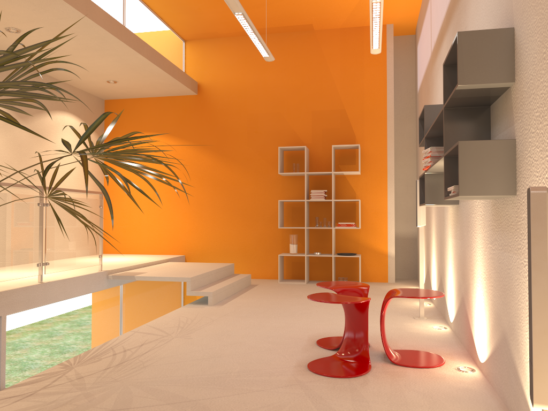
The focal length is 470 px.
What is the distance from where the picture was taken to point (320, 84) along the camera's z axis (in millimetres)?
7283

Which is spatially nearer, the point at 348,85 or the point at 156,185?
the point at 348,85

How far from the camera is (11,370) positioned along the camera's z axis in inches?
159

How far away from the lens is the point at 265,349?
3.43 m

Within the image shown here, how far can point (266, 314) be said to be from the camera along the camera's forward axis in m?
4.69

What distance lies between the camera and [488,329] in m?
2.75

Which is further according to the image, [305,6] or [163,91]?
[163,91]

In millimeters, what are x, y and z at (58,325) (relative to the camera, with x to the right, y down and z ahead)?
(-2111, 1174, 4639)

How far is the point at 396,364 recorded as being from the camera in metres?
3.07

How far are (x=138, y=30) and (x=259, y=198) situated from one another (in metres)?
2.95

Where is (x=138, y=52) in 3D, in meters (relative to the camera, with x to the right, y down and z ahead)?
(-1.65, -1.85, 5.76)

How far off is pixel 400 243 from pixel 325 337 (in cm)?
408

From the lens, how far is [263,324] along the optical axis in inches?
168

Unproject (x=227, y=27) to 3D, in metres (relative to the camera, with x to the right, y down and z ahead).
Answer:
(-0.71, -2.71, 7.20)

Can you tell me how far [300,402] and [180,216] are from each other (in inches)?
219

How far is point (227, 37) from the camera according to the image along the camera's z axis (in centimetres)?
761

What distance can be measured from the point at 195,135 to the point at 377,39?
12.0ft

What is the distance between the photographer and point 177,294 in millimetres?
7459

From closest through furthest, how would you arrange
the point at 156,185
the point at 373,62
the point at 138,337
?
the point at 138,337, the point at 373,62, the point at 156,185

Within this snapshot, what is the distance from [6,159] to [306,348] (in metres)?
4.59

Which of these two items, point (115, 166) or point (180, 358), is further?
point (115, 166)

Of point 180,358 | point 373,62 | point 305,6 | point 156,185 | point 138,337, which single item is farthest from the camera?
point 156,185

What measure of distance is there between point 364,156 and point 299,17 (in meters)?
2.23
